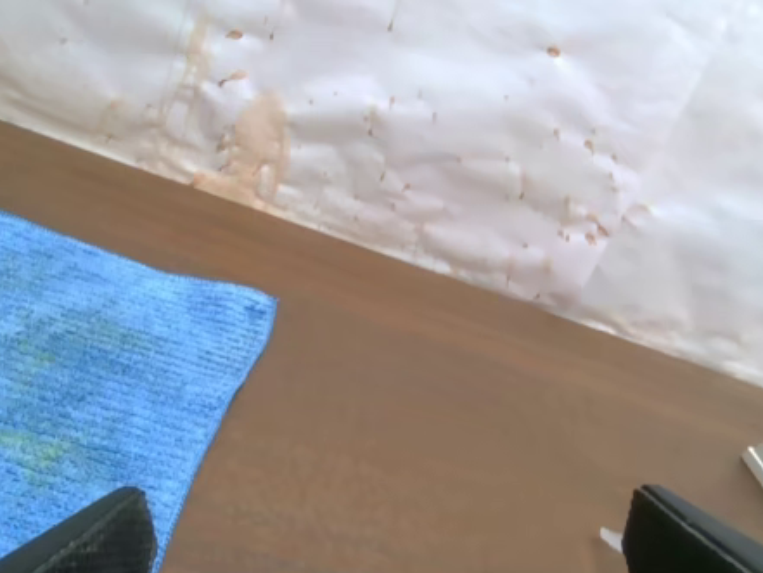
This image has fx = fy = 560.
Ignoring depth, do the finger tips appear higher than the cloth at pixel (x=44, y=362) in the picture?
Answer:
no
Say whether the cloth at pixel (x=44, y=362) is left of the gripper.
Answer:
yes
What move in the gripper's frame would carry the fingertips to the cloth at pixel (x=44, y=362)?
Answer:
8.0 inches left, 3.7 inches down, 7.5 inches forward
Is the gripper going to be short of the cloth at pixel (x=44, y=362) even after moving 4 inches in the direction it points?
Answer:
yes
